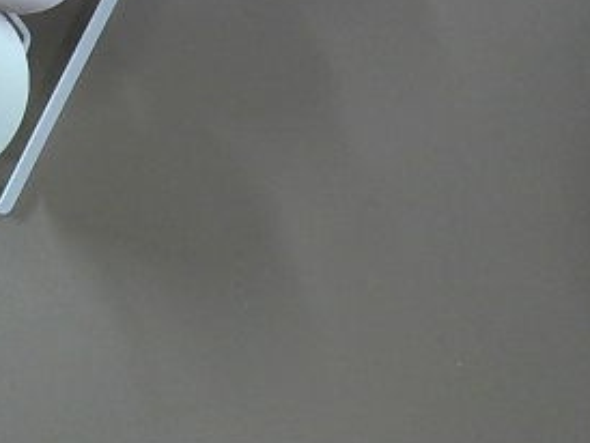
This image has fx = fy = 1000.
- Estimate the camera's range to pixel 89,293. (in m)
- 0.472 metres
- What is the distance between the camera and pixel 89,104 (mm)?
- 493 millimetres
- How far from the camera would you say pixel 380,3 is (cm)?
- 48.4 centimetres
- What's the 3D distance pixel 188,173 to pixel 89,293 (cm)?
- 7.5 centimetres
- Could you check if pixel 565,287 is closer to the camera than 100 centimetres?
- Yes
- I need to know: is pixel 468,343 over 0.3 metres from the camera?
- Yes
